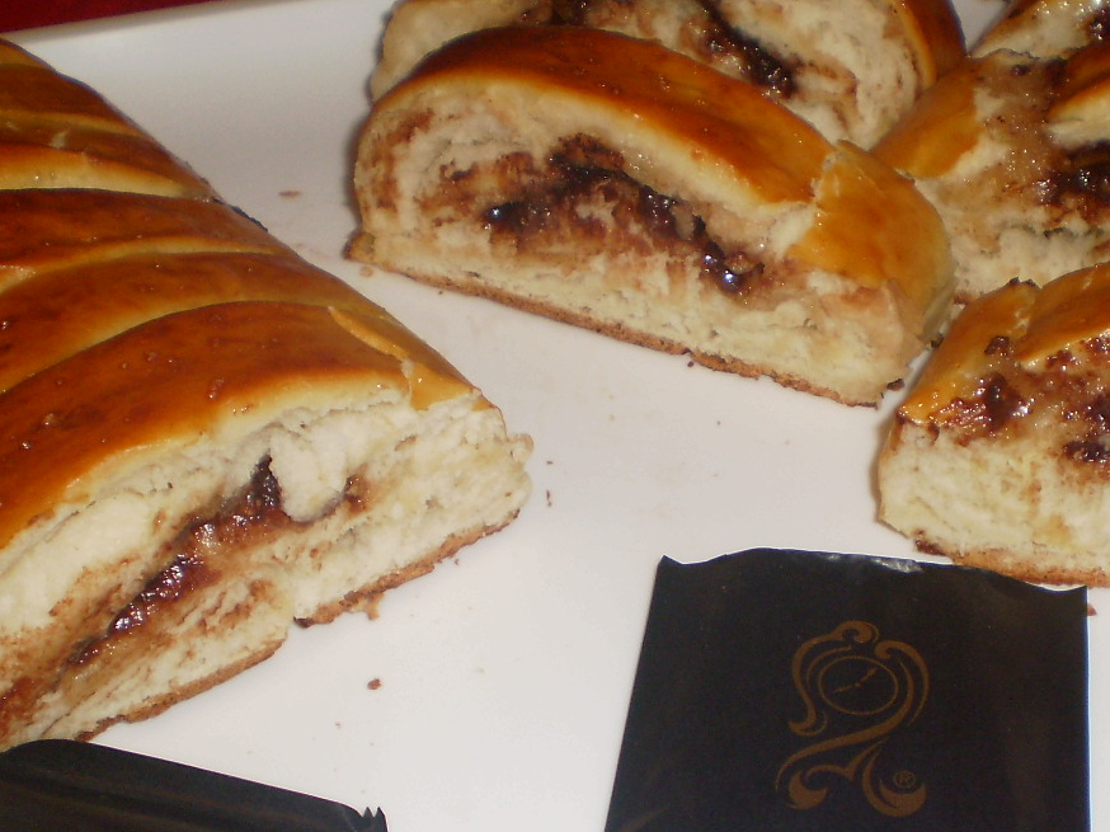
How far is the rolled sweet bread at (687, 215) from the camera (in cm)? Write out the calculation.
Opposite edges: (368, 116), (954, 287)
True size ≈ 8.9 cm
Apparent size = √((954 - 368)² + (287 - 116)²) = 610 px
Focal length ≈ 2110 px
Depth = focal length × true size / apparent size = 2110 × 8.9 / 610 = 30.8 cm
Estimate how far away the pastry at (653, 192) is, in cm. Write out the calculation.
Opposite edges: (368, 115), (952, 290)
True size ≈ 8.9 cm
Apparent size = √((952 - 368)² + (290 - 115)²) = 610 px
Depth = focal length × true size / apparent size = 2110 × 8.9 / 610 = 30.8 cm
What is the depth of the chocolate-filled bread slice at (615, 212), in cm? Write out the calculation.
Opposite edges: (363, 122), (952, 295)
True size ≈ 9.0 cm
Apparent size = √((952 - 363)² + (295 - 122)²) = 614 px
Depth = focal length × true size / apparent size = 2110 × 9.0 / 614 = 30.9 cm
